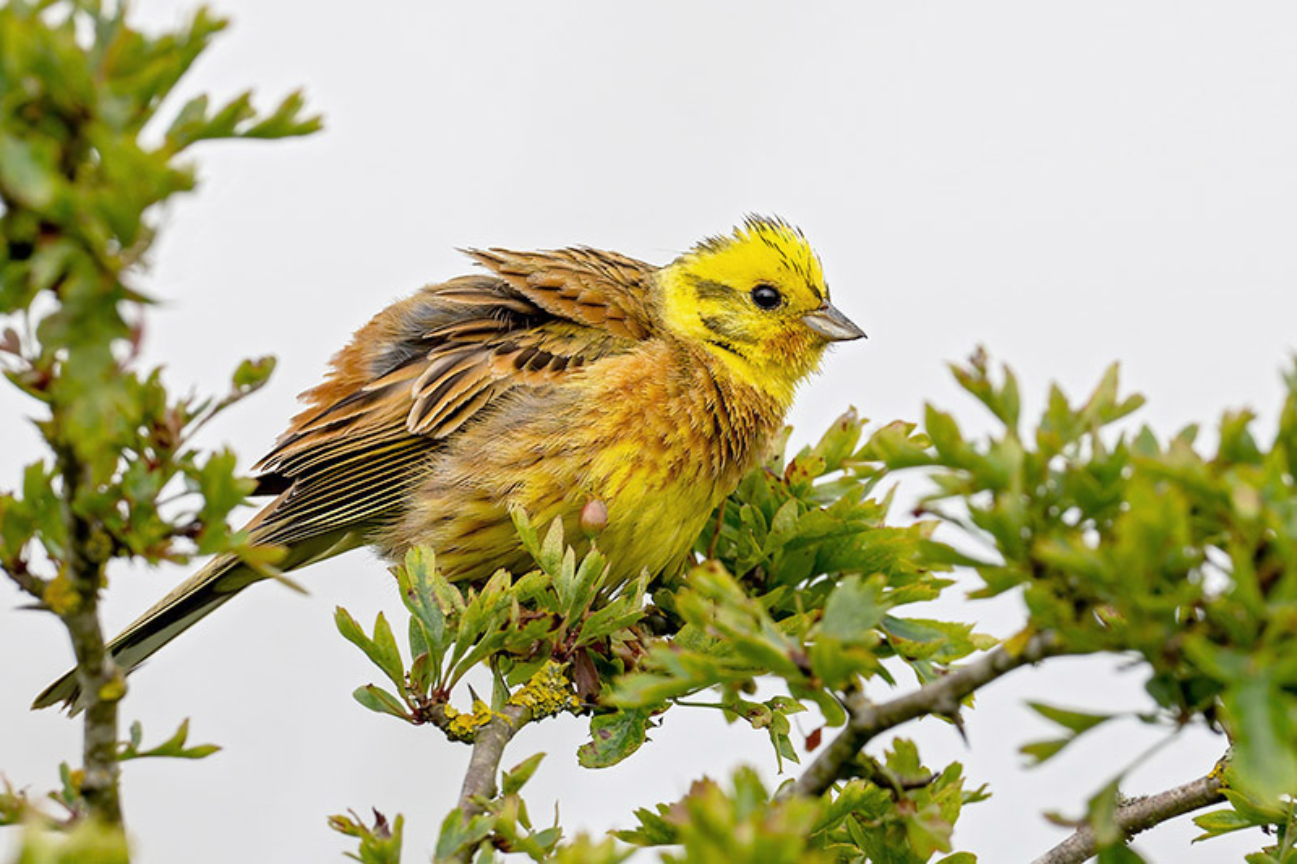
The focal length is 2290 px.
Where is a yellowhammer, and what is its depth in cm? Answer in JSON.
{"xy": [535, 412], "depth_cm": 36.0}
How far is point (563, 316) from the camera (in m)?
0.372
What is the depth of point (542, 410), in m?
0.360
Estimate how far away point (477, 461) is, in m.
0.361
